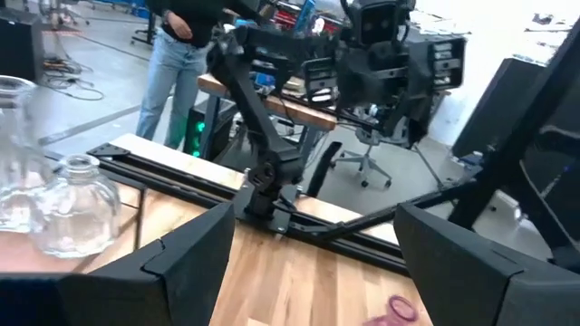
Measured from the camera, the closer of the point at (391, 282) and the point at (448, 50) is the point at (448, 50).
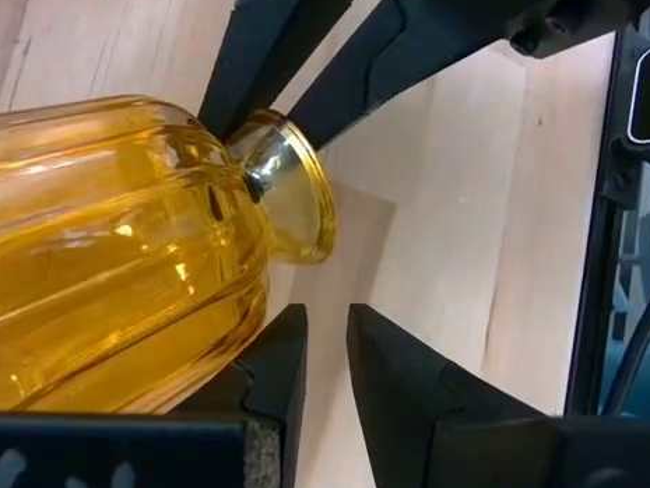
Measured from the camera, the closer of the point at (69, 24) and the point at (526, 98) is the point at (69, 24).
